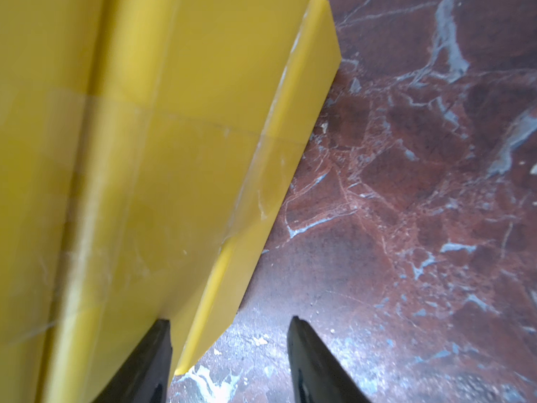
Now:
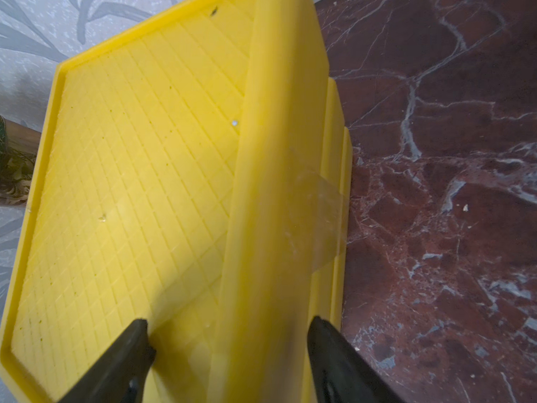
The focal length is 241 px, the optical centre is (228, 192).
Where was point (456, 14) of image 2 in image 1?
out of view
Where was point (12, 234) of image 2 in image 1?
out of view
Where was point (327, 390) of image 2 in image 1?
on the gripper
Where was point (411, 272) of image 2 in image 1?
[418, 270]
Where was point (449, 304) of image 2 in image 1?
[473, 323]
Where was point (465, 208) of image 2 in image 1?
[535, 169]
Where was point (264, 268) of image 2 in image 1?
moved
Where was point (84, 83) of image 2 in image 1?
out of view
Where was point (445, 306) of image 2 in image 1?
[466, 324]
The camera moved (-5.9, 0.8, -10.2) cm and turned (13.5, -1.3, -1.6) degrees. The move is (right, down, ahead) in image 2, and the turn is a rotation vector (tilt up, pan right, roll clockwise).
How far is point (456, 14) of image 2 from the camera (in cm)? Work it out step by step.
Match in image 1: out of view, so can't triangulate
Estimated depth ≈ 24.2 cm
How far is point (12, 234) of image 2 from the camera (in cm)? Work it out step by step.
Match in image 1: out of view, so can't triangulate
Estimated depth ≈ 66.6 cm
